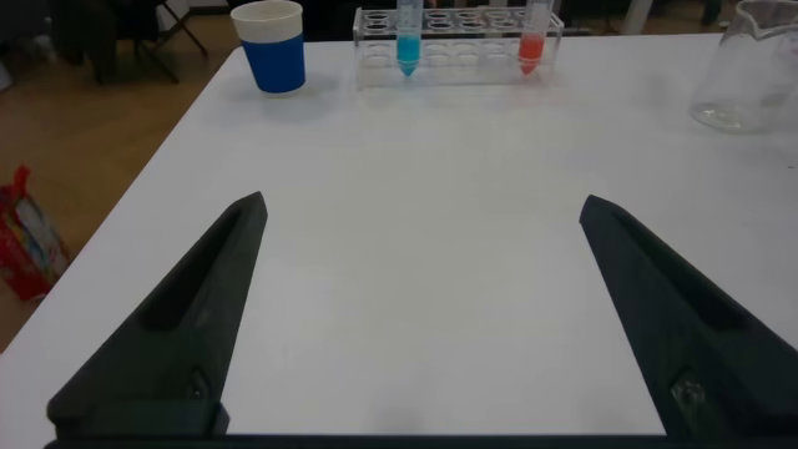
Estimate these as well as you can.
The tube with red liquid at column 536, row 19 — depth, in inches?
17.7 in

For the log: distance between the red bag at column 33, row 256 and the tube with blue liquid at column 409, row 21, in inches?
45.9 in

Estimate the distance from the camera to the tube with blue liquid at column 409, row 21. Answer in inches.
17.8 in

